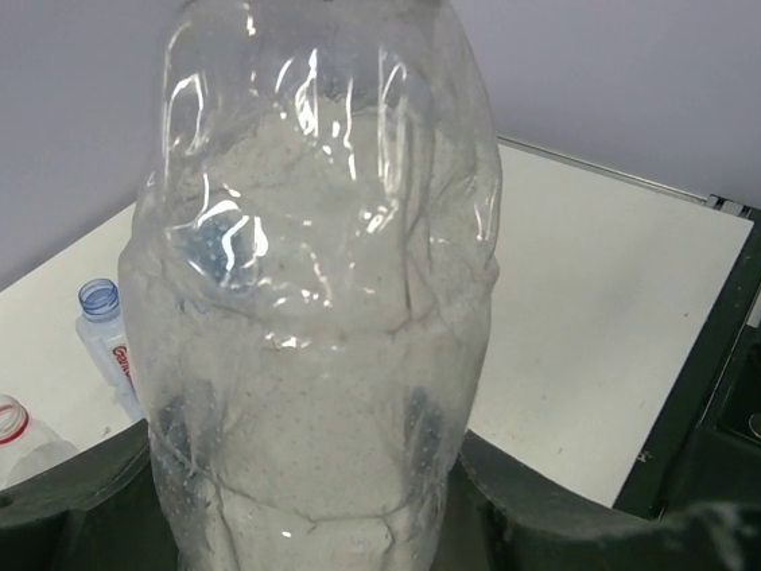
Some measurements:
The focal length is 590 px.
1. Ignoring the half of the frame that the red-ringed bottle located at (7, 428) is in, which half remains to look at, right or left?
right
2. Turning the photo upside down by spinning it 180 degrees, on which side would the red-ringed bottle located at (7, 428) appear, left or right?
right
3. If a loop walks image rows from top to bottom, which of the red-ringed bottle located at (7, 428) or the blue-ringed bottle located at (103, 325) does it hit last?
the red-ringed bottle
